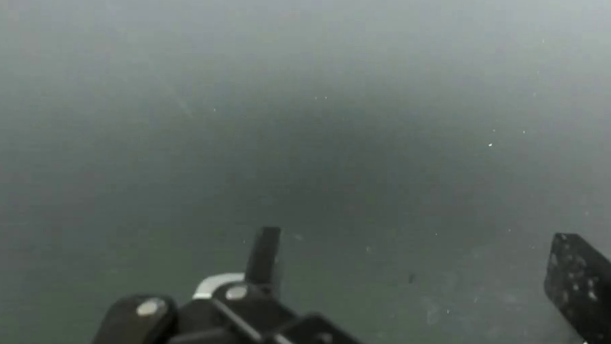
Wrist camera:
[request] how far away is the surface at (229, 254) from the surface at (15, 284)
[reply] 24.6cm.
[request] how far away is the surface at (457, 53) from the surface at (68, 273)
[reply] 44.2cm.
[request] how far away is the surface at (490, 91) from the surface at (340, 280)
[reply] 22.5cm.
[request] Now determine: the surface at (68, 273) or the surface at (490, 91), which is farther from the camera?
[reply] The surface at (68, 273).
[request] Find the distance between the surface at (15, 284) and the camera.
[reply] 54.3cm.
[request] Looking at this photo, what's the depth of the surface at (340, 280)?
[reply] 48.7cm.
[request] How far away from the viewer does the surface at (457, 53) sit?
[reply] 39.7cm.
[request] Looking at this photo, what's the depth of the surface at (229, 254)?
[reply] 49.3cm.
